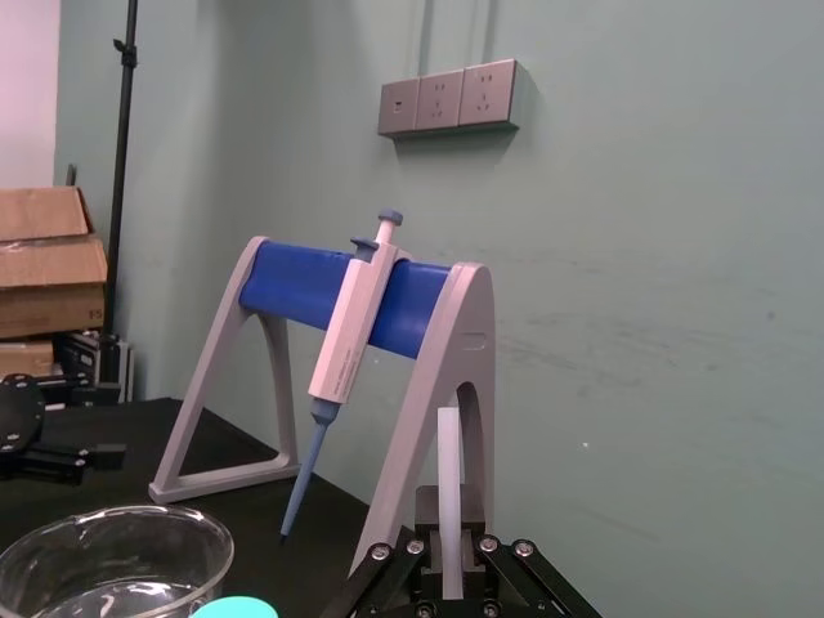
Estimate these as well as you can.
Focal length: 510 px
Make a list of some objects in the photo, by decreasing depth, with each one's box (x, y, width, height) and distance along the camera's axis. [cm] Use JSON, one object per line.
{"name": "cardboard box", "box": [0, 187, 107, 152], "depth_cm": 155.2}
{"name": "cardboard box", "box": [0, 341, 54, 38], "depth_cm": 151.1}
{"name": "grey power socket", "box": [415, 70, 49, 61], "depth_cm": 79.9}
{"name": "grey power socket", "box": [458, 59, 69, 70], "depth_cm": 73.7}
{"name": "pipette", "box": [281, 210, 128, 332], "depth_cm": 36.3}
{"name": "clear glass dish", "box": [0, 506, 234, 112], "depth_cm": 25.9}

